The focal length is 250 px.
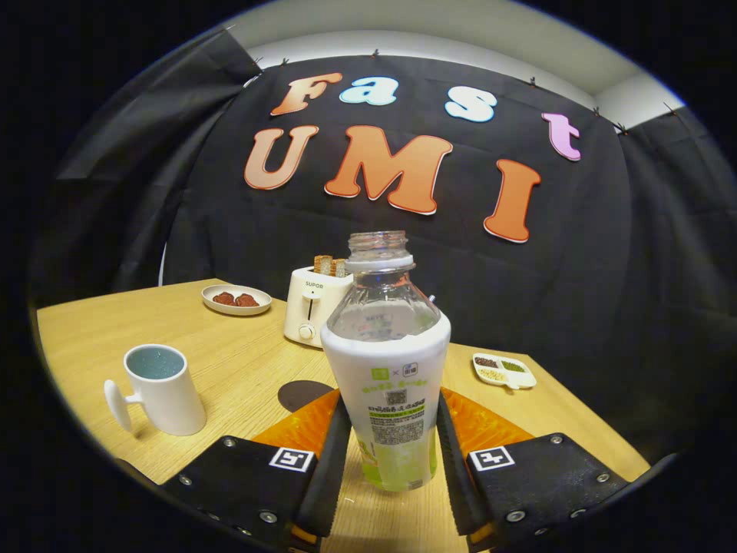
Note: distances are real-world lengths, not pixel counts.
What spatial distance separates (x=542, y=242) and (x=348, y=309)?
2.386 ft

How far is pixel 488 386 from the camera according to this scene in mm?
401

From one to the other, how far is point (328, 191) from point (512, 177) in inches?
21.66

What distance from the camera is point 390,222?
67.8cm

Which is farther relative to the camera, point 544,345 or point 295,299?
point 544,345

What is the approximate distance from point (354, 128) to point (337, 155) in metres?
0.125

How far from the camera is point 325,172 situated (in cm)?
70.6

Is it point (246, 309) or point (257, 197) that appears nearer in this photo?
point (246, 309)

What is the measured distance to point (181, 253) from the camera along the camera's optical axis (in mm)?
878

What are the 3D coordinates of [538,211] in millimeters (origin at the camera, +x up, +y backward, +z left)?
(228, -596, -493)

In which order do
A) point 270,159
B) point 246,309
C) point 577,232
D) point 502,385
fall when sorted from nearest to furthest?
point 502,385, point 246,309, point 577,232, point 270,159

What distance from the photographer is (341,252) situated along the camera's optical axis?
71.3cm

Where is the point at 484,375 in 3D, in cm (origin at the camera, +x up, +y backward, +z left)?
(-22.8, -43.2, -23.1)

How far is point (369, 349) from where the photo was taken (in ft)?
0.288

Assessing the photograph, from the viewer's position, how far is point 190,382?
18.1 centimetres

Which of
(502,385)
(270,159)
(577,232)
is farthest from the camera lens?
(270,159)

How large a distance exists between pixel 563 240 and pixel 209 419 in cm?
91.1

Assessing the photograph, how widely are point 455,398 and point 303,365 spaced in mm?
286

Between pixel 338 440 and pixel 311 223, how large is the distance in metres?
0.707

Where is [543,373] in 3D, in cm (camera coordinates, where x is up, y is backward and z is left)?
(-27.3, -46.4, -42.3)

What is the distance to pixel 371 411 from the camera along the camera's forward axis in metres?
0.098

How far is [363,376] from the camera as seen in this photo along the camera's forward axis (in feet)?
0.300

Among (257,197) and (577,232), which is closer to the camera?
(577,232)
